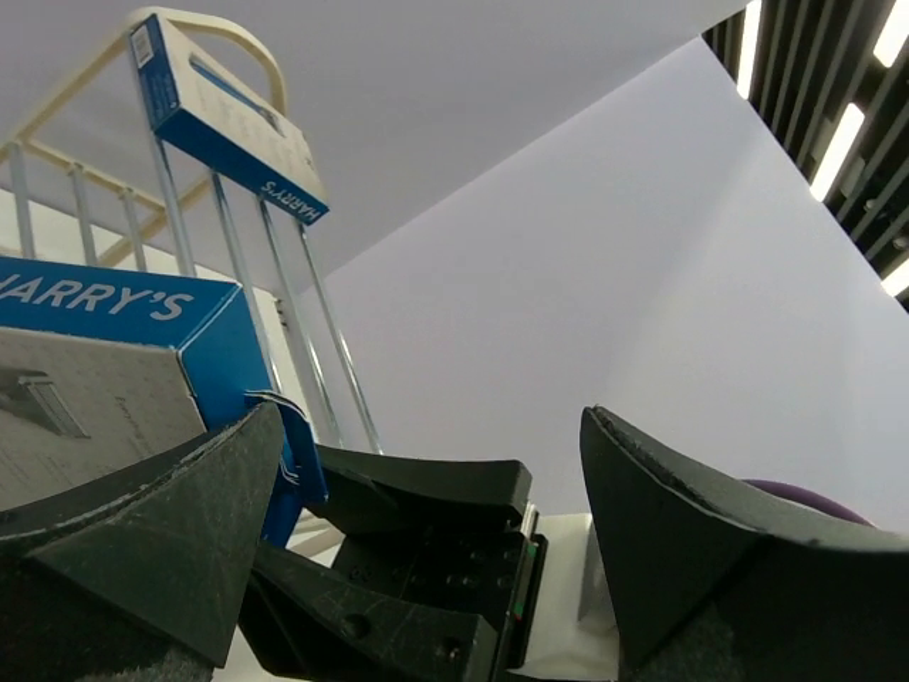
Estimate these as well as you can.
fingertips to the box seen at <200, 110>: 39.9 cm
